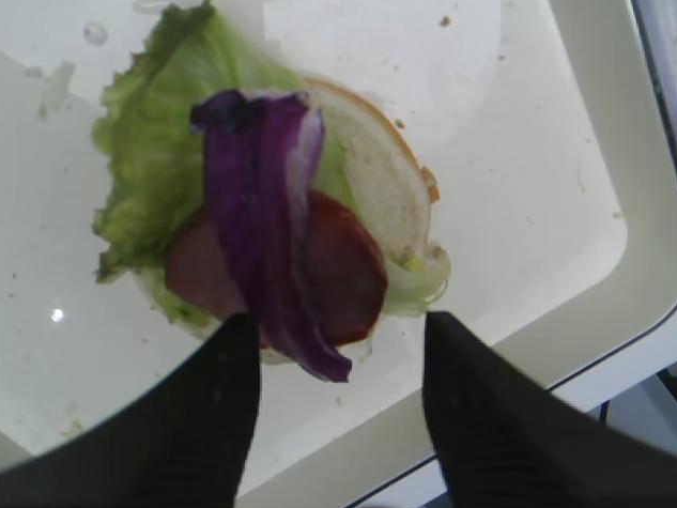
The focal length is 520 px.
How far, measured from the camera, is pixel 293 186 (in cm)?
11.5

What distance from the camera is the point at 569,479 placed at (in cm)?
5.8

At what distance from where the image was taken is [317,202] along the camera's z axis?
5.07 inches

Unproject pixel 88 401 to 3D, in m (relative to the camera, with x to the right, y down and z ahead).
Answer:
(-0.090, 0.053, 0.192)

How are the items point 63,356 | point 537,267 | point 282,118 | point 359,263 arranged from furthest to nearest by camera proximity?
point 537,267 → point 63,356 → point 359,263 → point 282,118

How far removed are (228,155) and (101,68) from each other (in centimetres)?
5.8

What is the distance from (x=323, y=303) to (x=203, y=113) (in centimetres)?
5.7

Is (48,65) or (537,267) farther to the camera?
(537,267)

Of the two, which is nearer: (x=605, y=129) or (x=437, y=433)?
(x=437, y=433)

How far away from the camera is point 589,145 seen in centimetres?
18.2

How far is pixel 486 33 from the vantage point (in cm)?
15.7

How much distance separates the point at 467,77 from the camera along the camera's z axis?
16.2 cm

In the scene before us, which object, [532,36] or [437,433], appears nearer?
[437,433]

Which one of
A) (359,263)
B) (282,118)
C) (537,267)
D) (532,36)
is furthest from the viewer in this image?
(537,267)

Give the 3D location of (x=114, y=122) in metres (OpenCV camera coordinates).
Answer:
(-0.049, -0.029, 0.115)

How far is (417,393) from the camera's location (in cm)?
22.2

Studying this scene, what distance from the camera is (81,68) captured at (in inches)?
5.55

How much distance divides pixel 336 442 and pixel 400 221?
0.111 metres

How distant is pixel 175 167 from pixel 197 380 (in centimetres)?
6.5

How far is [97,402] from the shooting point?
193 mm

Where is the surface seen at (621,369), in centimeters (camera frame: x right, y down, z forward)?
(13.1, 5.3, 24.7)

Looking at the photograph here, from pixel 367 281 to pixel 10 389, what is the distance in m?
0.135

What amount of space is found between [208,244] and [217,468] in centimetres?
6.1
